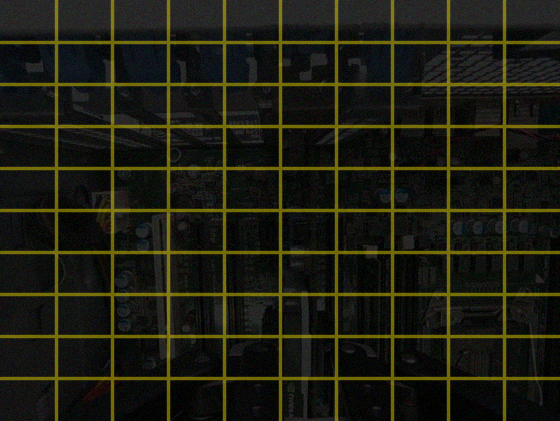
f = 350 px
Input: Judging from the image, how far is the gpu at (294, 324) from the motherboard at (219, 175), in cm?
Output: 10.5
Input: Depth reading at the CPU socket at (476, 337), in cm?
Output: 22.0
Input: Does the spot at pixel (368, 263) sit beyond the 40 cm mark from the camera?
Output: nope
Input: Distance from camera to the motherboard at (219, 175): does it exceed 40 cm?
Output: nope
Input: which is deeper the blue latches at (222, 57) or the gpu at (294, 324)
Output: gpu
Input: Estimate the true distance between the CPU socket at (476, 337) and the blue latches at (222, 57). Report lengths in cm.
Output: 22.9
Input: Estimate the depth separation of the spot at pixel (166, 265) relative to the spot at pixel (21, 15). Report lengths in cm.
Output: 14.2
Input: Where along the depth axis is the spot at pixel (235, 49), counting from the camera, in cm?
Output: 8.5
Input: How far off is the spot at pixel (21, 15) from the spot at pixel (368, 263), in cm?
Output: 18.4
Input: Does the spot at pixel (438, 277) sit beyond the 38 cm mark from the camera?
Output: nope
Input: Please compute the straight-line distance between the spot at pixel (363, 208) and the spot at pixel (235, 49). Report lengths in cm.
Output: 14.7
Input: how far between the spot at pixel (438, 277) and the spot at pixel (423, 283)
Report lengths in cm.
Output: 1.0
